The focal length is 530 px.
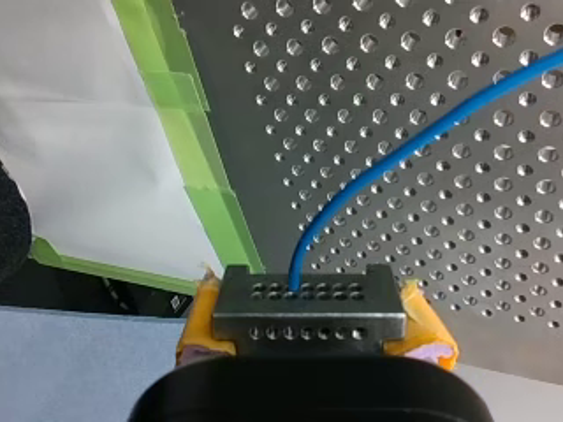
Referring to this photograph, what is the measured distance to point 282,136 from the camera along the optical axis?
31.7 centimetres

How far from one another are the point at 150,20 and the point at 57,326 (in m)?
0.37

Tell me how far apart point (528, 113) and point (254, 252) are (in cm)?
23.1

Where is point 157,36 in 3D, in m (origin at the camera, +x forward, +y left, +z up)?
(0.306, 0.070, 0.099)

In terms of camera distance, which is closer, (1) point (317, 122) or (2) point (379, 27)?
(2) point (379, 27)

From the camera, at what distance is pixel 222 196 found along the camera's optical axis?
381 mm

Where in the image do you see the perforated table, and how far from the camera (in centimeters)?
(539, 229), 28.2 centimeters

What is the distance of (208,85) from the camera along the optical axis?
0.32 metres

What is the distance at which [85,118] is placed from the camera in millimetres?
399

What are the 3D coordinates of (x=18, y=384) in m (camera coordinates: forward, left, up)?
(0.655, 0.321, -0.212)

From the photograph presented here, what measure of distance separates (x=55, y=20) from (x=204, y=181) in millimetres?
137

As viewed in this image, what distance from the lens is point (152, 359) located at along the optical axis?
1.758 feet

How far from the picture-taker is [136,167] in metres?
0.41

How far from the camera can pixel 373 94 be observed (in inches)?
10.65

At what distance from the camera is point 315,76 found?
27.8cm

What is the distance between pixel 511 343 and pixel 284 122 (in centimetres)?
21.6

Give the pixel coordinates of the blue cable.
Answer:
(414,146)

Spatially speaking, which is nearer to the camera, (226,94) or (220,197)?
(226,94)

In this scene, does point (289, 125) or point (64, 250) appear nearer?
point (289, 125)
